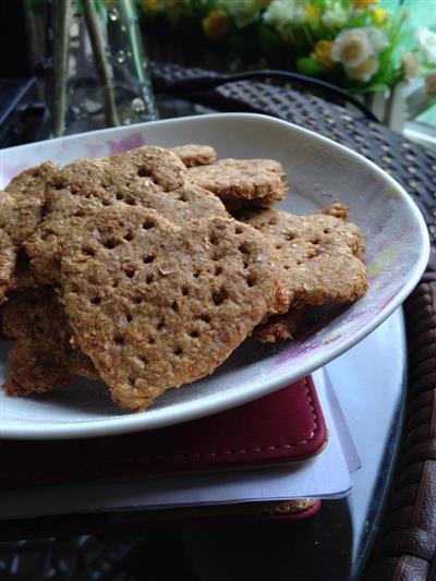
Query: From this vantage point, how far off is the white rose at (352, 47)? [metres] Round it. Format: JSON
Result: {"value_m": 0.95}
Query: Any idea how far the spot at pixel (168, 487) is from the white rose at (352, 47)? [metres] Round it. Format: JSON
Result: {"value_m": 0.53}
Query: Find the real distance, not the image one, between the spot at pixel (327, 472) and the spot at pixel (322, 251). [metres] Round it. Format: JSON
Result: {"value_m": 0.13}
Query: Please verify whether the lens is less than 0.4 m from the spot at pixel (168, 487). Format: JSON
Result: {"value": false}
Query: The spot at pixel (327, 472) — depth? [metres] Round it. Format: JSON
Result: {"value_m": 0.55}
